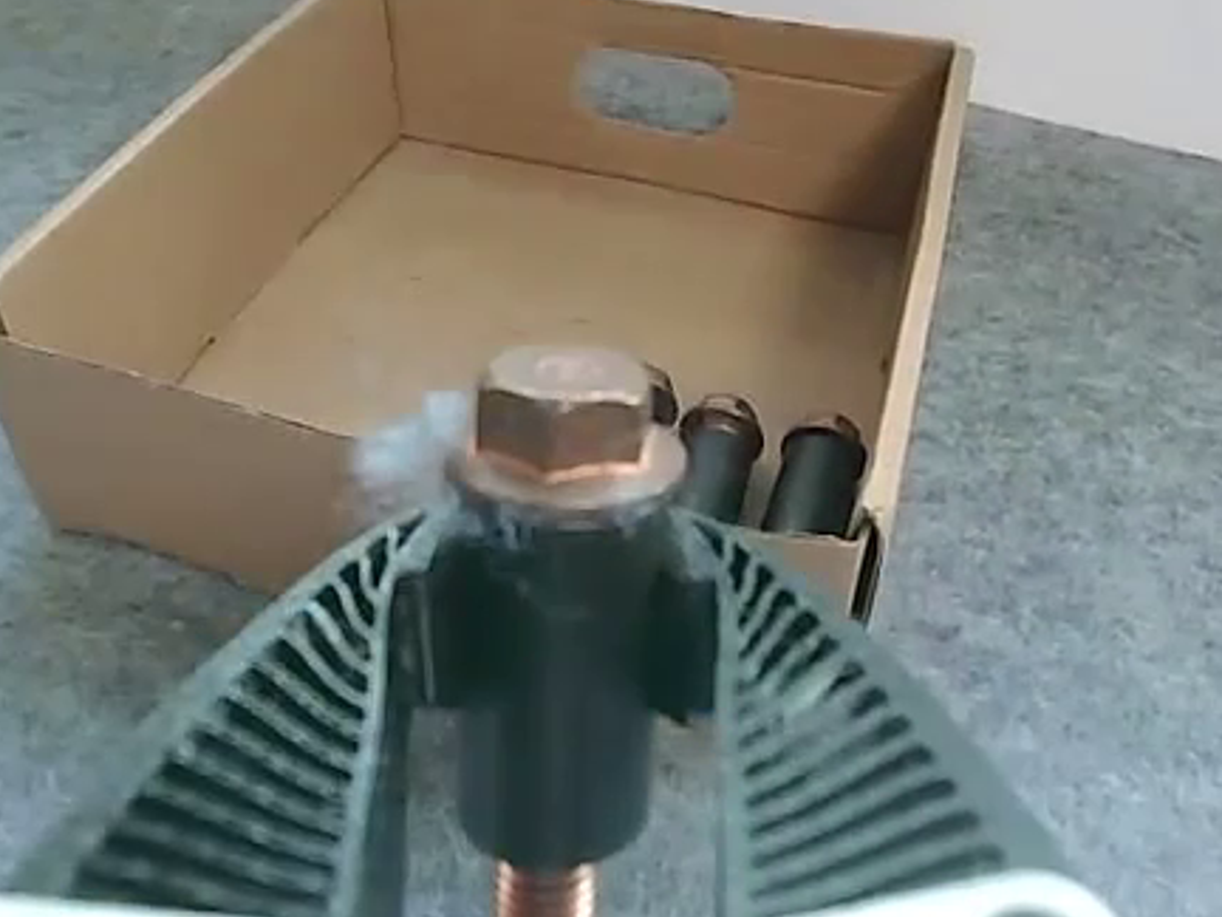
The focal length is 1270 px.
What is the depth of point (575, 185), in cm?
40.4
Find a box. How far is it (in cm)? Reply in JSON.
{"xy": [425, 174], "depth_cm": 40.5}
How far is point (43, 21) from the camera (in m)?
0.516
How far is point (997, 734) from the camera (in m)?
0.258
